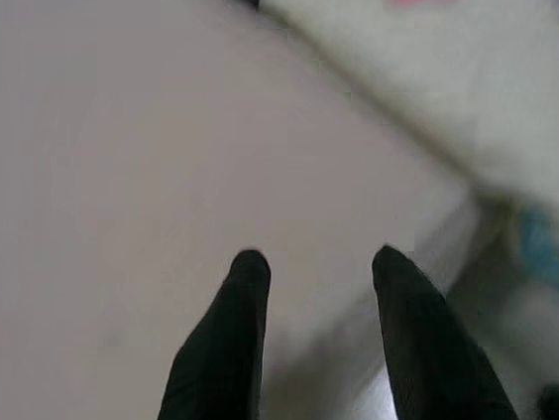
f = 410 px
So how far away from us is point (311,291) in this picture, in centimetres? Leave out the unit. 33
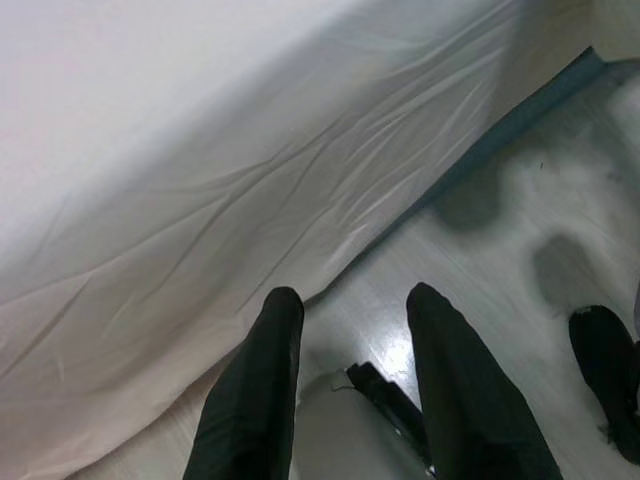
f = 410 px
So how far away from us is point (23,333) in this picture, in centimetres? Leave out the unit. 20
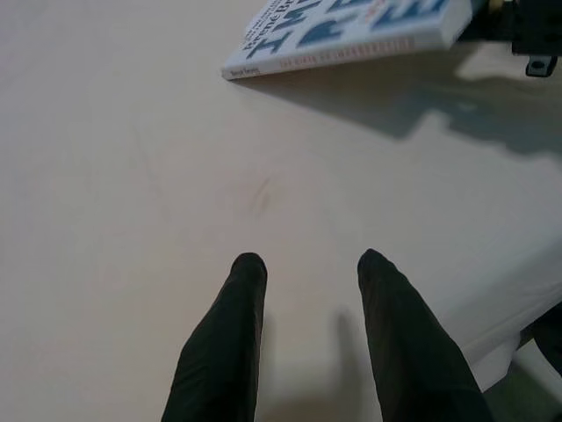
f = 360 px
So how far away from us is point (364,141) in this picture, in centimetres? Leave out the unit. 21
